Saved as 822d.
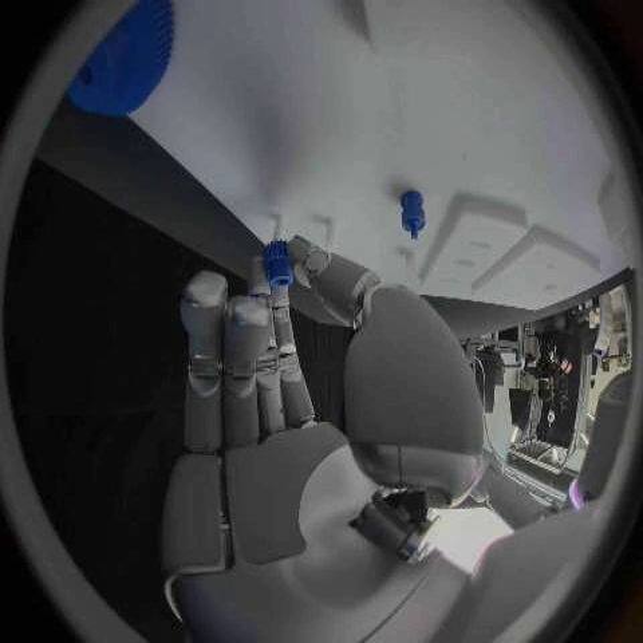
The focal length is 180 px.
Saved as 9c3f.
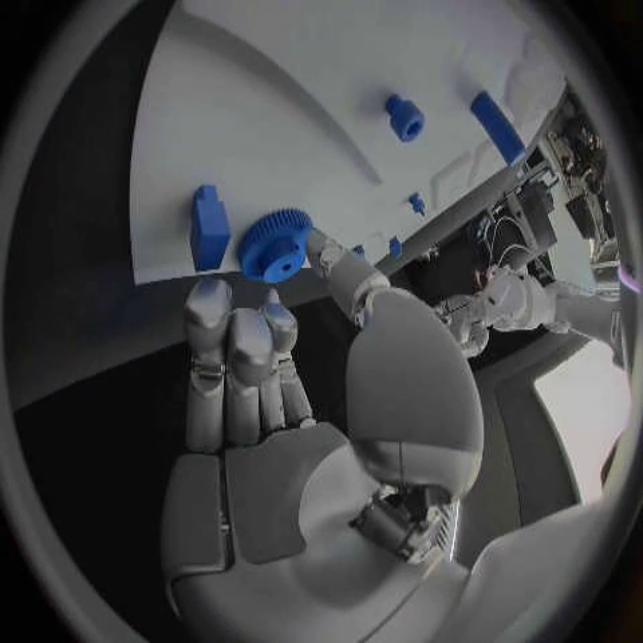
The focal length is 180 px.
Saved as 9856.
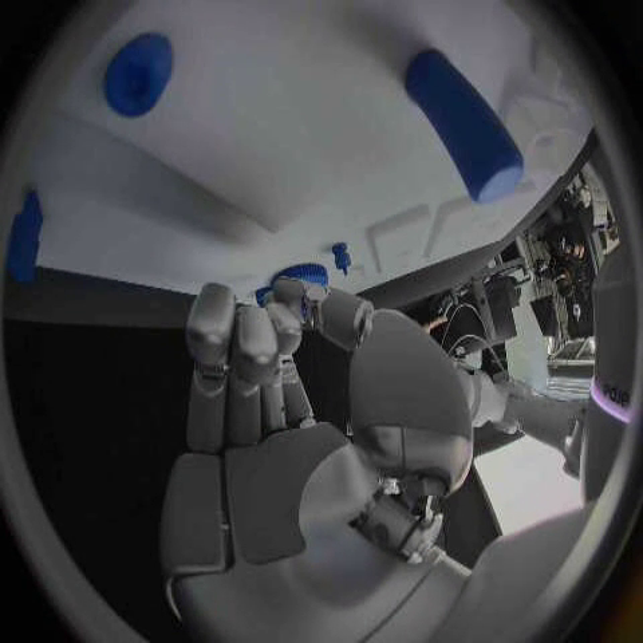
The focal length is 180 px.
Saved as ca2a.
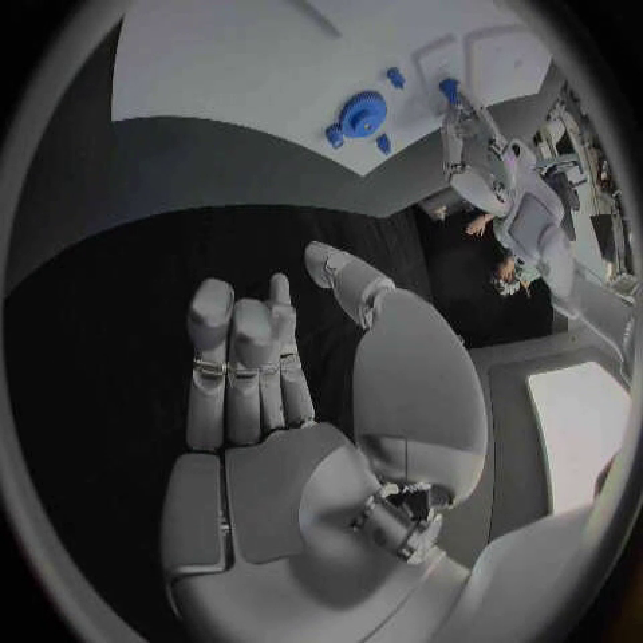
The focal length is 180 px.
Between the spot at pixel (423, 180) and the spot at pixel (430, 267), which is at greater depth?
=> Looking at the spot at pixel (423, 180) and the spot at pixel (430, 267), the one further back is the spot at pixel (430, 267).
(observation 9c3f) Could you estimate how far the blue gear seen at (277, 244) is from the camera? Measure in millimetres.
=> The camera is separated from the blue gear seen at (277, 244) by 114 millimetres.
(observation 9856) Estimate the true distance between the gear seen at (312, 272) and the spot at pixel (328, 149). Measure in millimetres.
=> A straight line from the gear seen at (312, 272) to the spot at pixel (328, 149) would be 105 millimetres long.
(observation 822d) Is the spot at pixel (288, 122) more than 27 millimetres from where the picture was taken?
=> yes
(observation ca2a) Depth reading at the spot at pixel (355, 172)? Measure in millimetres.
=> The camera is separated from the spot at pixel (355, 172) by 303 millimetres.
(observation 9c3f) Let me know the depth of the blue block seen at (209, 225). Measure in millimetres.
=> The blue block seen at (209, 225) sits 58 millimetres from the camera.
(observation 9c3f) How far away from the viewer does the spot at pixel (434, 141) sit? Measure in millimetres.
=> Relative to the camera, the spot at pixel (434, 141) sits at a depth of 95 millimetres.
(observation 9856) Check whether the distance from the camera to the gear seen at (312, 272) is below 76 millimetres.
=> no
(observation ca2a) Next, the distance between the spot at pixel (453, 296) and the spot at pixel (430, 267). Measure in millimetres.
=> Taking depth into account, the spot at pixel (453, 296) and the spot at pixel (430, 267) are 504 millimetres apart.
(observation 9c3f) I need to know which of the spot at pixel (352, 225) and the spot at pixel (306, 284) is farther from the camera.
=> Comparing the spot at pixel (352, 225) with the spot at pixel (306, 284), the object at greater depth is the spot at pixel (306, 284).
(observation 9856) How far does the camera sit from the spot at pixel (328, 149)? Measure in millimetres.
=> The range from the camera to the spot at pixel (328, 149) is 62 millimetres.
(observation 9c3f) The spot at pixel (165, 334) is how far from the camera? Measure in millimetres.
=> The camera's distance to the spot at pixel (165, 334) comes out to 161 millimetres.
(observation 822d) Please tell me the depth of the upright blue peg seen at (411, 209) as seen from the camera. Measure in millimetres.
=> The estimated depth of the upright blue peg seen at (411, 209) from the camera is 84 millimetres.
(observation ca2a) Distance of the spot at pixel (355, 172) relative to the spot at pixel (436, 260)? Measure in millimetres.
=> In the real scene, the spot at pixel (436, 260) and the spot at pixel (355, 172) are separated by 2700 millimetres, point to point.
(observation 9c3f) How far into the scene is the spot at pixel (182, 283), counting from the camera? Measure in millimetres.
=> The spot at pixel (182, 283) sits 118 millimetres from the camera.
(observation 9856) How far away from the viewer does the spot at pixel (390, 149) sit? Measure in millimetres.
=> The range from the camera to the spot at pixel (390, 149) is 68 millimetres.
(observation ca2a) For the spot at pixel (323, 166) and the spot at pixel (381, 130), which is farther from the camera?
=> Between the spot at pixel (323, 166) and the spot at pixel (381, 130), the more distant from the lens is the spot at pixel (323, 166).
